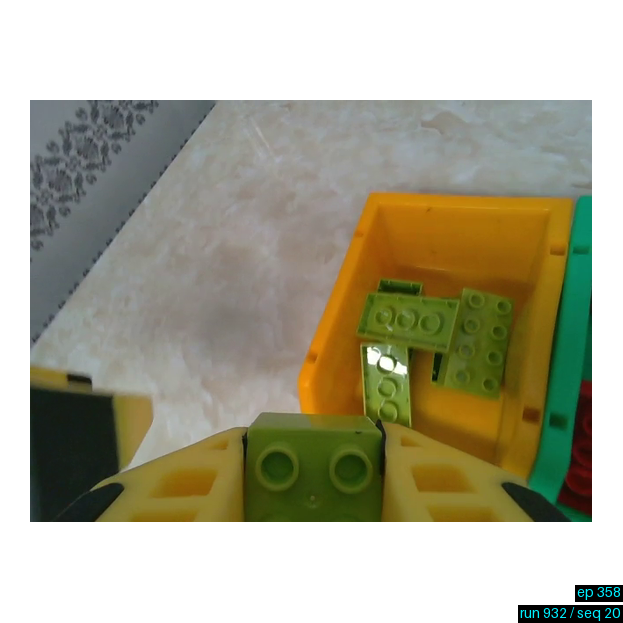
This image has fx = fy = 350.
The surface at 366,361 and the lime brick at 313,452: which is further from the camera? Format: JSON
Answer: {"result": "surface at 366,361"}
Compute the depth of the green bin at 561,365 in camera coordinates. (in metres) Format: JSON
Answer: {"result_m": 0.156}
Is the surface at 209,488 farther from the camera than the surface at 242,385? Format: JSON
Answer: {"result": false}
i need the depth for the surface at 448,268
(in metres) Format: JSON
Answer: {"result_m": 0.274}
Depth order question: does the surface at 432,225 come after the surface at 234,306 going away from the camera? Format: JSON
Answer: {"result": false}
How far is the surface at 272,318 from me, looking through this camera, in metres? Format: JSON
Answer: {"result_m": 0.326}
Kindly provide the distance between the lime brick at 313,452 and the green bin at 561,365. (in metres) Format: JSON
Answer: {"result_m": 0.138}
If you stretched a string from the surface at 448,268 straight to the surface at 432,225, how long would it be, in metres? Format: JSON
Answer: {"result_m": 0.053}
